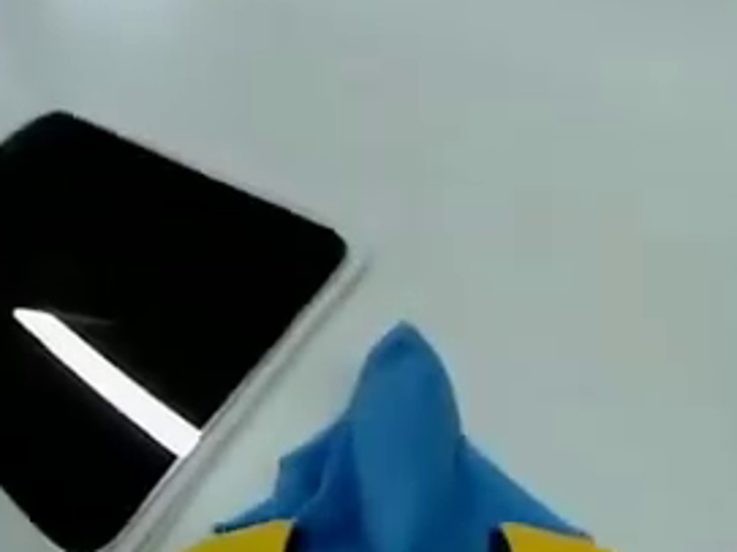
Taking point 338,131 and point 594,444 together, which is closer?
point 594,444

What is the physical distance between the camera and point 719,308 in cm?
21.0

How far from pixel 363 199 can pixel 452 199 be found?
39mm

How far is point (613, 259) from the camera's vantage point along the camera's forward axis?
227 mm

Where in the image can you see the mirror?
(107, 314)

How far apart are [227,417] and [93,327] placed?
68 millimetres

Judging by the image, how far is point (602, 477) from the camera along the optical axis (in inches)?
6.62

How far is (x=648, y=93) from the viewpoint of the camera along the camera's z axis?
0.313 metres

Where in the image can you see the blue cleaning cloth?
[398,528]

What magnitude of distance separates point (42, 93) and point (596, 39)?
0.382 m

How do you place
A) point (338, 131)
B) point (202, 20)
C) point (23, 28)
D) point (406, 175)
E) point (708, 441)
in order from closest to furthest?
point (708, 441)
point (406, 175)
point (338, 131)
point (202, 20)
point (23, 28)

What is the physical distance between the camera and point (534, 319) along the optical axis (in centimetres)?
20.9

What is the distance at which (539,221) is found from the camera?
24.1 cm

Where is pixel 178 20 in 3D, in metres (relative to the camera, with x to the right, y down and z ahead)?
(-0.142, -0.191, 0.384)

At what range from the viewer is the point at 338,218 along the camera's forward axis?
0.242 m

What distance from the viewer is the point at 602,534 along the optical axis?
0.512 feet

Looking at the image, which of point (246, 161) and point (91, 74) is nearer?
point (246, 161)

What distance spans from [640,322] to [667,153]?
0.396 ft

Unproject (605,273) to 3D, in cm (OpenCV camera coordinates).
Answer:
(9.7, -0.1, 22.2)

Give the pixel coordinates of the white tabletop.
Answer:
(689, 262)
